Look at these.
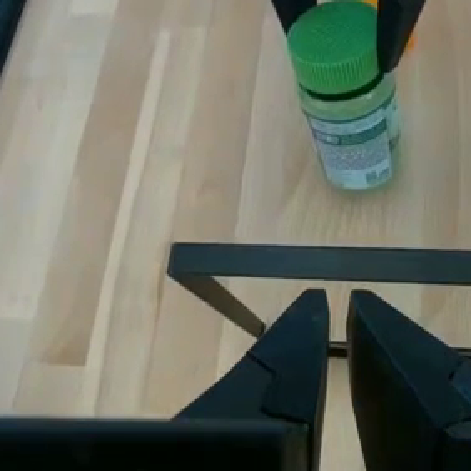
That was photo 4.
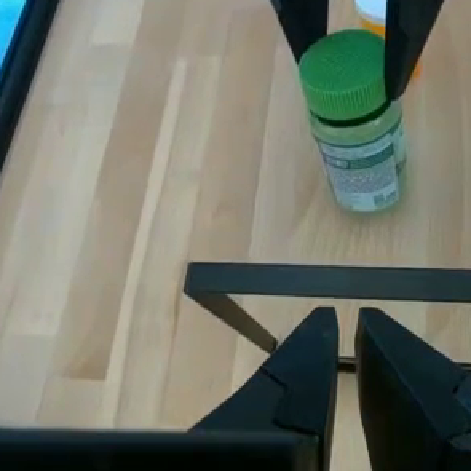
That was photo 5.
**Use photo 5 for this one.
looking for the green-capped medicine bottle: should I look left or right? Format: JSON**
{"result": "right"}

